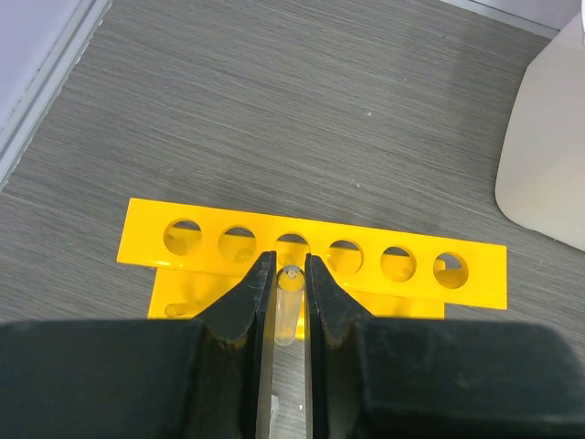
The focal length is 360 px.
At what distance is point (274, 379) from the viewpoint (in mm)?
276

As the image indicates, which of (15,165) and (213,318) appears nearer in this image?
(213,318)

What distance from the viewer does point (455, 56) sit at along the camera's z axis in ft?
1.171

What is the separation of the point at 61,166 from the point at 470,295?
0.329 meters

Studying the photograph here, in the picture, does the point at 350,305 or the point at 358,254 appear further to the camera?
the point at 358,254

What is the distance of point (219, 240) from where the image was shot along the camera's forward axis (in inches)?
8.25

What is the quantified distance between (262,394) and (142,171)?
26.2 centimetres

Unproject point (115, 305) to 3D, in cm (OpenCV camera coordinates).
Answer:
(-14.0, 6.6, 28.1)

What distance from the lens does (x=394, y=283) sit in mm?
208

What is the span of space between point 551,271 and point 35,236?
0.439m

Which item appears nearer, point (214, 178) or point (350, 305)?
point (350, 305)

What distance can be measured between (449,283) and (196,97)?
262 mm

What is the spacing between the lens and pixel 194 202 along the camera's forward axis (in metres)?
0.304

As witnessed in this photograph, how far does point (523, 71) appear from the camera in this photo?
358 mm

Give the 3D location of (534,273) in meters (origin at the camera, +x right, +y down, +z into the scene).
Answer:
(0.211, 0.046, 0.310)

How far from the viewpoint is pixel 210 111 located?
325 millimetres

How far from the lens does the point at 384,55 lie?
351 millimetres

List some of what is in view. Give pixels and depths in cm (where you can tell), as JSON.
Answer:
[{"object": "yellow rack", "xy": [212, 239], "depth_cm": 20.7}, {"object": "clear test tube", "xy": [287, 311]}]
